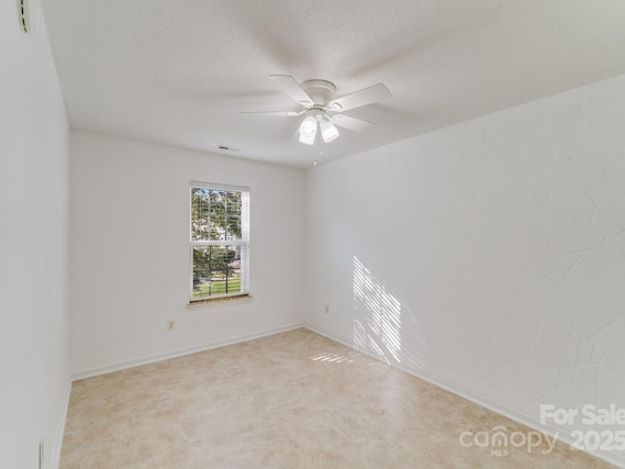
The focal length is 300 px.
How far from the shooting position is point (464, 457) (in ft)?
6.60

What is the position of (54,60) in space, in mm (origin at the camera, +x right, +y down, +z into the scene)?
(-1530, -1026, 1733)

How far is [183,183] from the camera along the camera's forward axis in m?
3.56

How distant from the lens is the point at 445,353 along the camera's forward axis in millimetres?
2897

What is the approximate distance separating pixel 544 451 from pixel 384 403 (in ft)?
3.51

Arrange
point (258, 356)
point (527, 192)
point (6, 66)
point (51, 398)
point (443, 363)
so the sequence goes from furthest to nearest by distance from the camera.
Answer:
1. point (258, 356)
2. point (443, 363)
3. point (527, 192)
4. point (51, 398)
5. point (6, 66)

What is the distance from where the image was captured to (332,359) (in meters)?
3.46

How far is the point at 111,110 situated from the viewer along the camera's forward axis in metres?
2.44

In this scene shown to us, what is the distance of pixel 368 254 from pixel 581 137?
7.01 feet

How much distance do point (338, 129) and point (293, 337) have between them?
2.78 m

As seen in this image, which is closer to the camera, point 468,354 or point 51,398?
point 51,398

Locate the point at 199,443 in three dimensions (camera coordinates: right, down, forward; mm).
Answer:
(-785, 1442, 2058)

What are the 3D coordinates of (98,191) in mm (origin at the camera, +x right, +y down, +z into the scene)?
(-2209, -440, 3031)

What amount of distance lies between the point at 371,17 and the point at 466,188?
185 centimetres

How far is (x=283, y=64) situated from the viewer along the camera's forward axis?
1.79 m

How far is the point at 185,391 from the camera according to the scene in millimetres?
2707

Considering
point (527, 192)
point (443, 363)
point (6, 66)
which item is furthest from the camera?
point (443, 363)

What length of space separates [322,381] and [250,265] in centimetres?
183

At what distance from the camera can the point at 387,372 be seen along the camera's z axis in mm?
3172

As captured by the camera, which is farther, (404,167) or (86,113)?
(404,167)

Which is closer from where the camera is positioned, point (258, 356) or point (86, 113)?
point (86, 113)

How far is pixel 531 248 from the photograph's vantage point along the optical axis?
2383 mm

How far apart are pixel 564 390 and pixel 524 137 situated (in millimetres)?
1882
